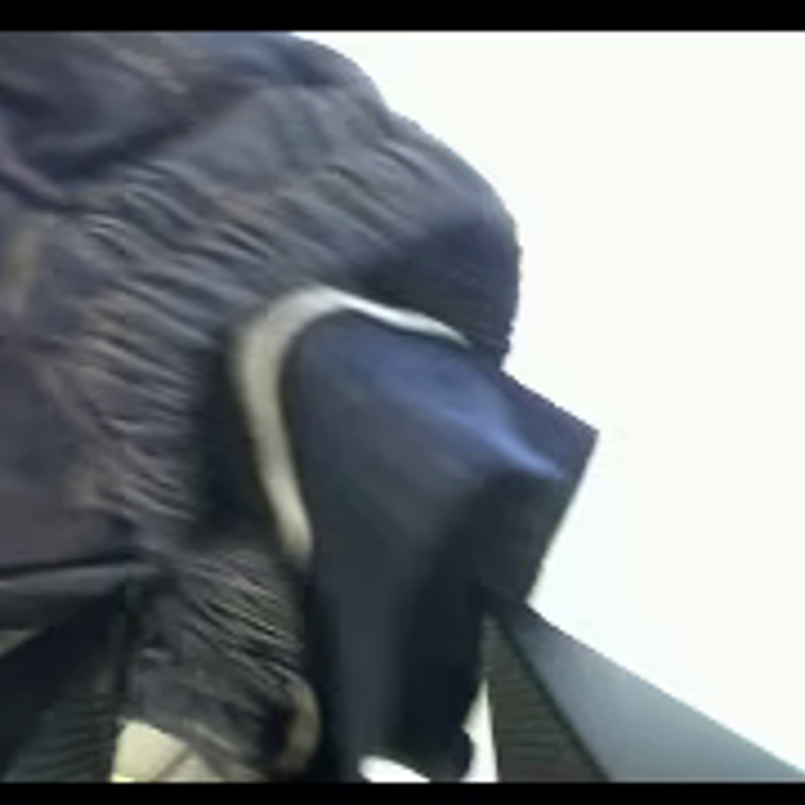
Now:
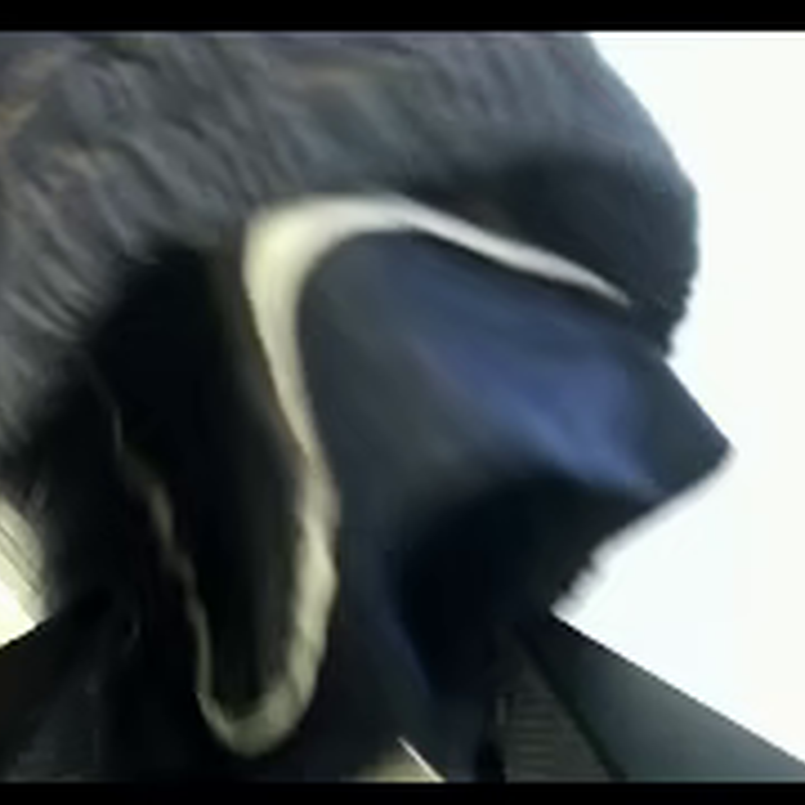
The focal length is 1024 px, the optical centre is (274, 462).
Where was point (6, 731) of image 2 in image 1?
on the gripper
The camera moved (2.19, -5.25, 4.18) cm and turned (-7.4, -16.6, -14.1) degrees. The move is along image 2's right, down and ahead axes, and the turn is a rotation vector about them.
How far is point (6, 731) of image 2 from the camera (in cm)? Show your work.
Match in image 1: it moves with the camera, so can't triangulate
Estimated depth ≈ 13.9 cm
